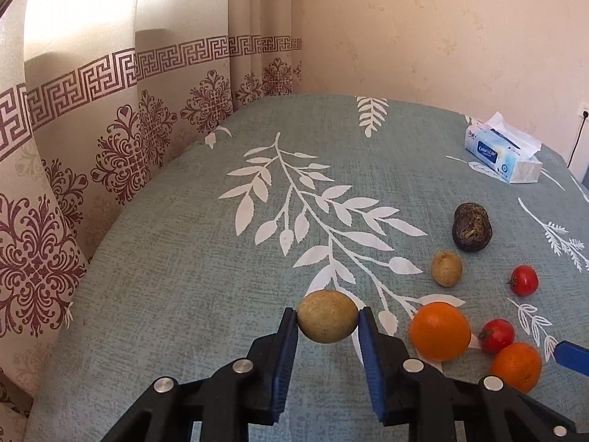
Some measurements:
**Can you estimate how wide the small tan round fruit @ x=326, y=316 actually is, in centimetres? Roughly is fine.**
around 3 cm

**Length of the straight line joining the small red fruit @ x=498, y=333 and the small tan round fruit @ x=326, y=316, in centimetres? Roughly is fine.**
around 13 cm

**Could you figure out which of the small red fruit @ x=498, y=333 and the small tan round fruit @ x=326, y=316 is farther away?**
the small red fruit

